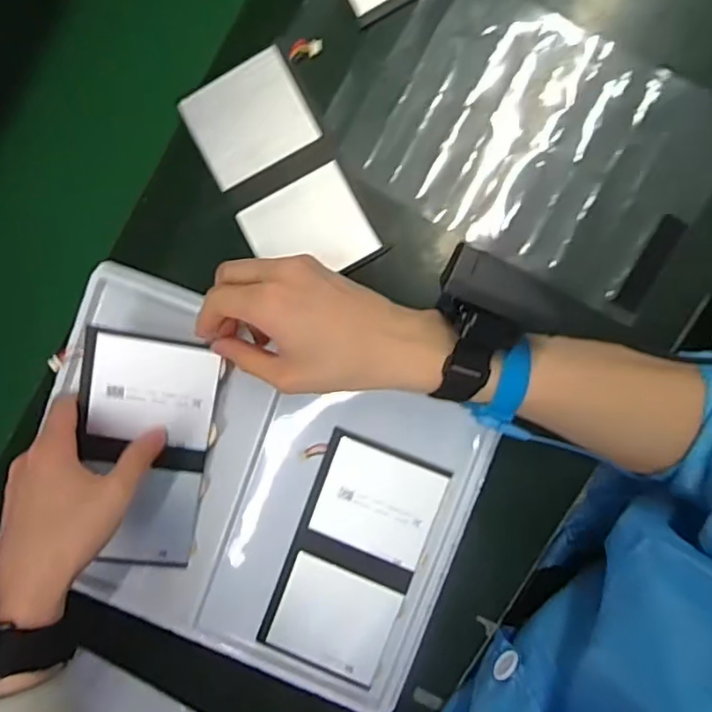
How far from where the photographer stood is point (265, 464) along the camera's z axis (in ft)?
1.456

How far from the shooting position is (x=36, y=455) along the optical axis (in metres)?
0.369

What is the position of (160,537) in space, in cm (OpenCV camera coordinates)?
(-14.5, 13.5, 44.4)

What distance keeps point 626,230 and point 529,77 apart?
4.95 inches

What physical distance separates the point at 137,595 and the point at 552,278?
0.384m

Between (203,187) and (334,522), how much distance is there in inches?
10.54

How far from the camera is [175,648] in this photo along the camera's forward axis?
1.617ft

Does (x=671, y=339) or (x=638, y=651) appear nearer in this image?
(x=638, y=651)

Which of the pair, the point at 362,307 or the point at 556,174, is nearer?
the point at 362,307

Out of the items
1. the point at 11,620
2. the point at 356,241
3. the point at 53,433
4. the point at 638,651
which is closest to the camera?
the point at 638,651

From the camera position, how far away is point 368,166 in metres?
0.434

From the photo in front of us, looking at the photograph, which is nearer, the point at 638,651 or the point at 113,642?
the point at 638,651

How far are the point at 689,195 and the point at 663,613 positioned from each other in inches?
10.80

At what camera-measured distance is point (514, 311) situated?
32.8 cm

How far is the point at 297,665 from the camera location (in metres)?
0.444

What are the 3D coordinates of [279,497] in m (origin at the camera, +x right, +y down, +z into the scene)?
(-0.057, 0.105, 0.444)

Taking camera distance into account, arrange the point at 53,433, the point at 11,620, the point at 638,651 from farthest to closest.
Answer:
the point at 53,433 → the point at 11,620 → the point at 638,651

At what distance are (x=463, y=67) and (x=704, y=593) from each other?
35.6 centimetres

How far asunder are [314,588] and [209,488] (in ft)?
0.354

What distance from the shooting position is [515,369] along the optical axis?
0.359 meters

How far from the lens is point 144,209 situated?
1.483 feet

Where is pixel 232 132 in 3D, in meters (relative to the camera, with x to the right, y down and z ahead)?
(-0.091, -0.164, 0.438)

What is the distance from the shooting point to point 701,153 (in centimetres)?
39.8
